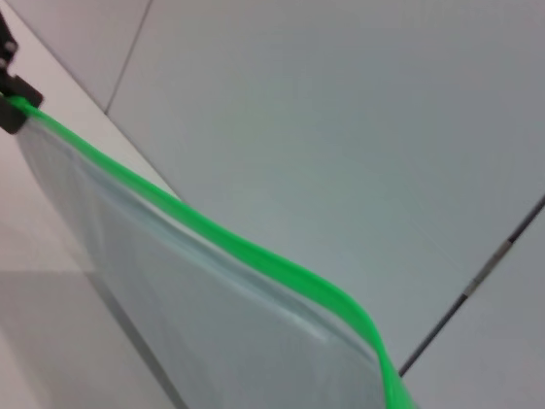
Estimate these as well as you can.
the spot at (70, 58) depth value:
0.655m
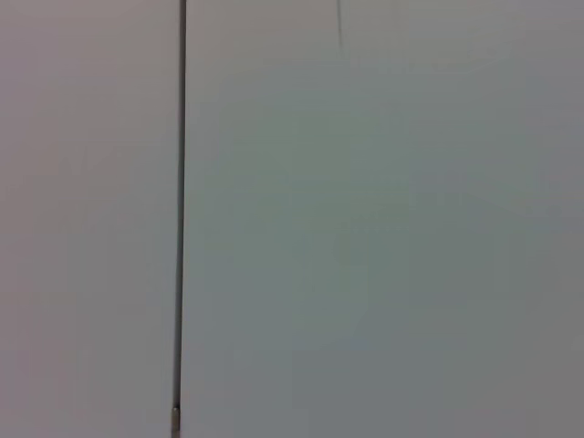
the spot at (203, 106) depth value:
0.315m
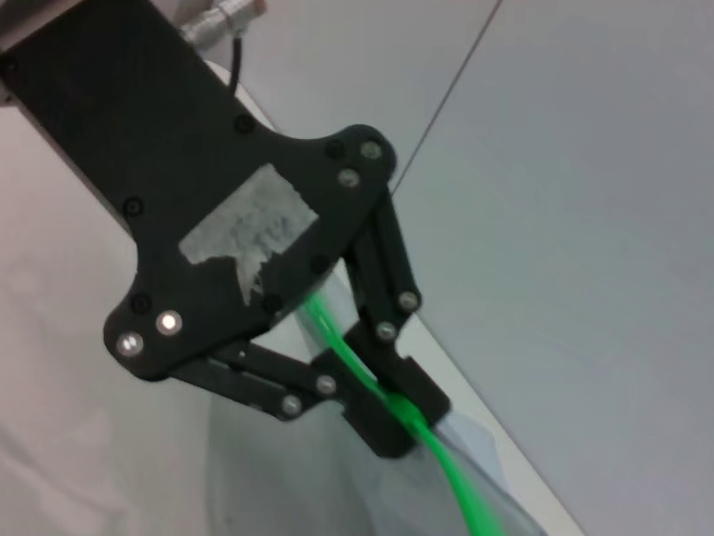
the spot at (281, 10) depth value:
0.703m
